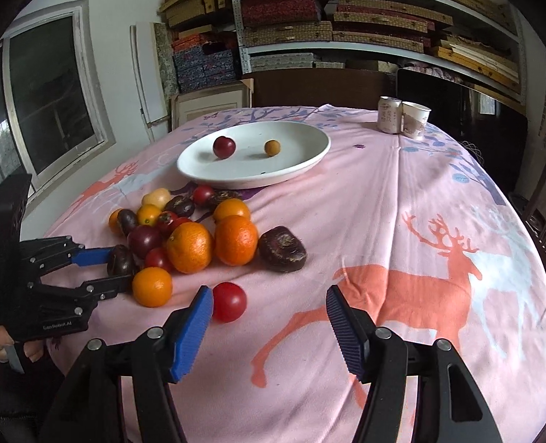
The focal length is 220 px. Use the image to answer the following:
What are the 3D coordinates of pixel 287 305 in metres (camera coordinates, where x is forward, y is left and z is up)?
(0.162, -0.011, -0.064)

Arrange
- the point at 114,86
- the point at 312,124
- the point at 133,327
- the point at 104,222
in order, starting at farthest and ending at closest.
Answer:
the point at 114,86, the point at 312,124, the point at 104,222, the point at 133,327

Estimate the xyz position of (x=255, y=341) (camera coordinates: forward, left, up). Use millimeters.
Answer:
(139, 12, -83)

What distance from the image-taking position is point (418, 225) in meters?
0.217

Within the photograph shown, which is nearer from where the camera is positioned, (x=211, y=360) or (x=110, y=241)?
(x=211, y=360)

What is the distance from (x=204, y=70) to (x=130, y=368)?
5.878 ft

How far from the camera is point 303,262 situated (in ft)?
0.609

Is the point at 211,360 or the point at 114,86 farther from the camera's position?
the point at 114,86

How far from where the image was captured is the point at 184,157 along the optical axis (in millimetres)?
364

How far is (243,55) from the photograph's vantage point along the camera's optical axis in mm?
1139

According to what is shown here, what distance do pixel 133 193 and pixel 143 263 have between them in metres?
0.211

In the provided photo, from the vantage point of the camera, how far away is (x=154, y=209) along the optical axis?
0.808 ft

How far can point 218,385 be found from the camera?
111mm

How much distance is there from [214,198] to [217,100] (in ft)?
4.408

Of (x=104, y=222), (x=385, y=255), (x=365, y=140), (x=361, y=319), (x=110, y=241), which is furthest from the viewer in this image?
(x=365, y=140)

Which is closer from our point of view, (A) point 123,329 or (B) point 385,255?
(A) point 123,329

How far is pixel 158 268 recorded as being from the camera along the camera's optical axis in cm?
17.0

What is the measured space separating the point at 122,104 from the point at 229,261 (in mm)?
1545

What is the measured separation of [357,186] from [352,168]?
0.056 m

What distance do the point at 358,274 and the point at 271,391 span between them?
0.390 ft

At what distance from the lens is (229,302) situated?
0.484ft

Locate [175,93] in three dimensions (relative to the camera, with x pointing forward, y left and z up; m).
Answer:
(1.455, 0.772, 1.043)

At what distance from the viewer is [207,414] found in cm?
9.3
